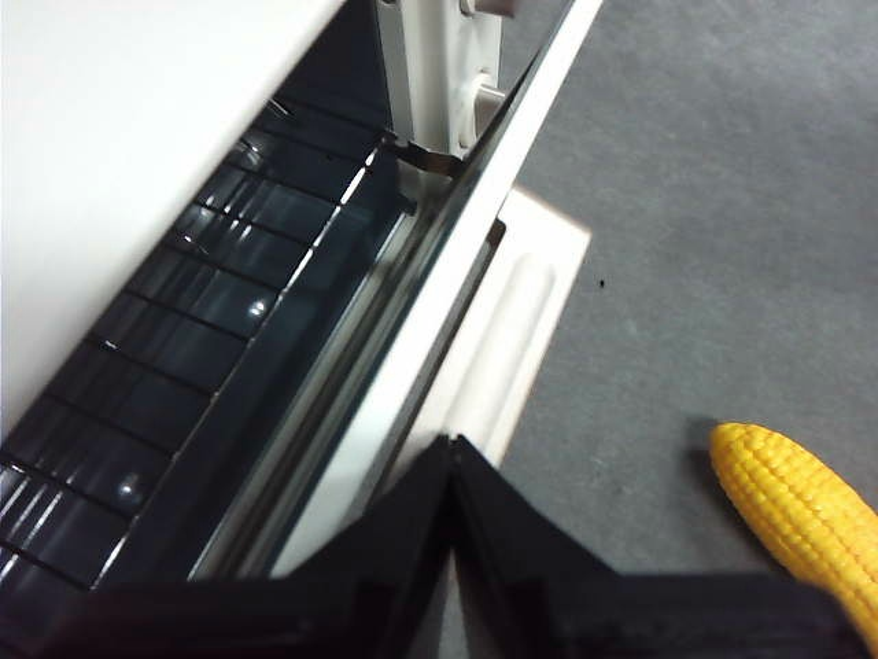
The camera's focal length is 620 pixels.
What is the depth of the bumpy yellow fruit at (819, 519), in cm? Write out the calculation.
Physical span ≈ 4.3 cm
Edges: (779, 559), (851, 488)
Span in pixels = sqrt((851 - 779)^2 + (559 - 488)^2) = 101 px
Distance = focal length * physical span / span in pixels = 620 * 4.3 / 101 = 26.4 cm
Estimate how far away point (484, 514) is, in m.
0.094
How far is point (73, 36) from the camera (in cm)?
14.2
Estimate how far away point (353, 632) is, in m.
0.055
